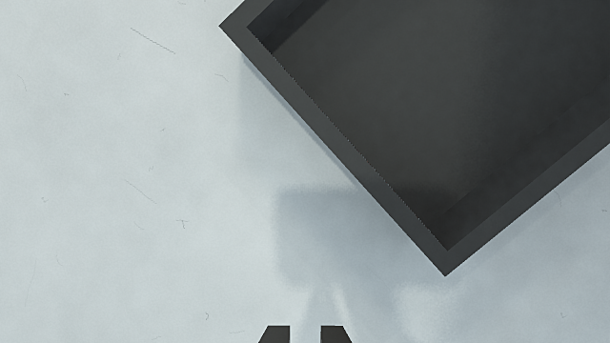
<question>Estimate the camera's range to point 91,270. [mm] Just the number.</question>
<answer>193</answer>
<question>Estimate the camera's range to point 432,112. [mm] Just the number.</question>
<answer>174</answer>
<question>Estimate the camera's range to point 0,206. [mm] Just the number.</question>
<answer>191</answer>
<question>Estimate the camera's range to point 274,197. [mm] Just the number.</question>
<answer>184</answer>
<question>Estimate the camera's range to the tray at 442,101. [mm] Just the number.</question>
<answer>173</answer>
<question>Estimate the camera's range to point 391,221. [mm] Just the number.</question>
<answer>183</answer>
